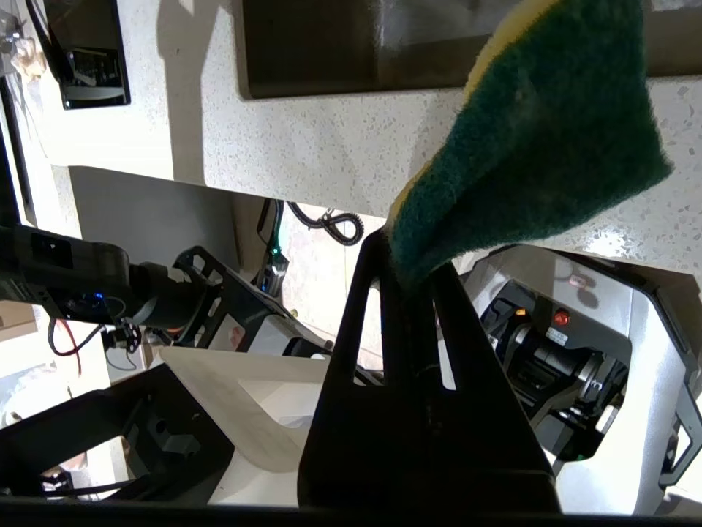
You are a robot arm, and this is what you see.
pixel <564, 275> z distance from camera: 0.92 metres.
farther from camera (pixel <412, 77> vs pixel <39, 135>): Pixel <39, 135>.
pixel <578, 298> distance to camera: 0.91 metres.
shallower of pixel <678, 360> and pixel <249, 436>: Pixel <249, 436>.
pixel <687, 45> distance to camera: 0.39 metres.
